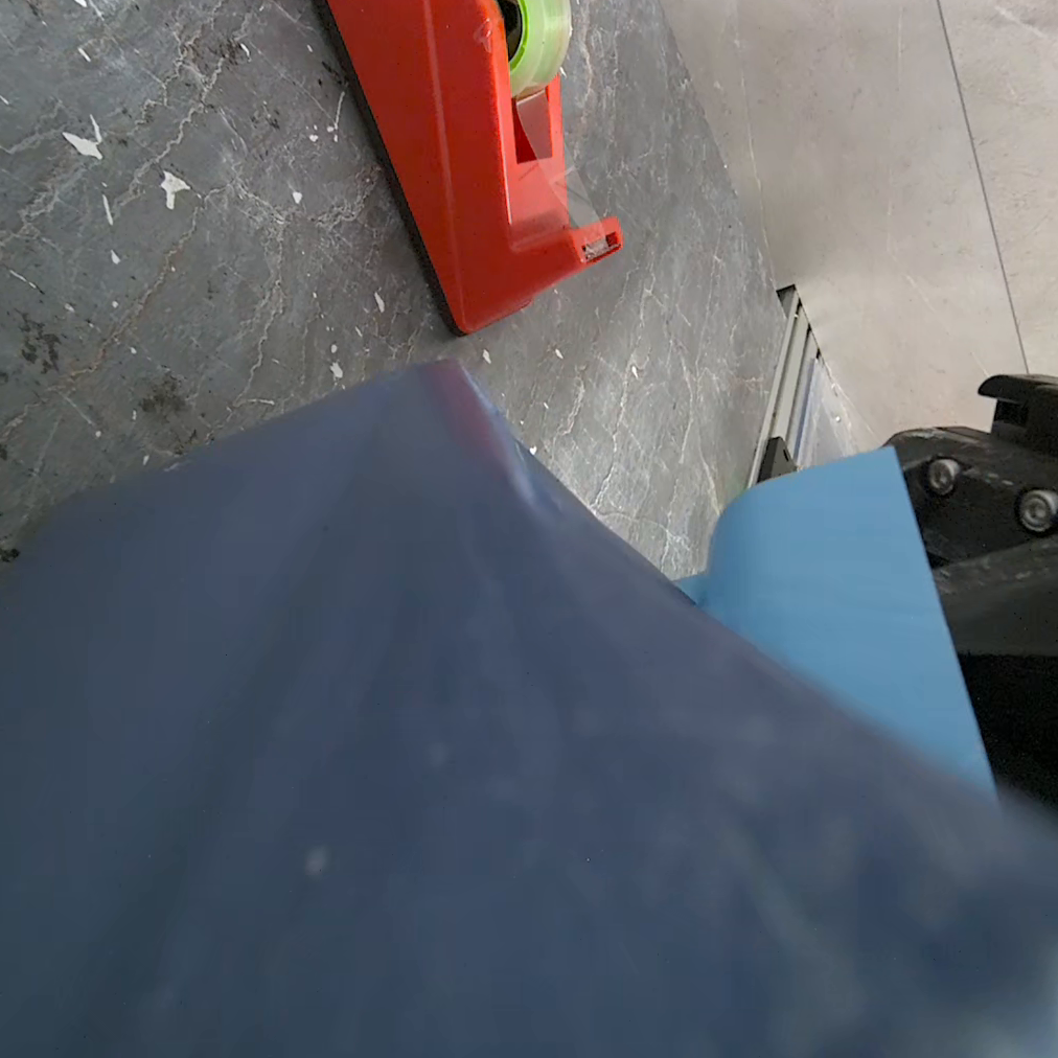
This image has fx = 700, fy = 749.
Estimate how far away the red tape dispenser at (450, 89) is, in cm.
26.2
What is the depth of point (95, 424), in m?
0.185
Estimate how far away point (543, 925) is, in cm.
5.9
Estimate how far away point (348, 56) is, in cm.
28.1
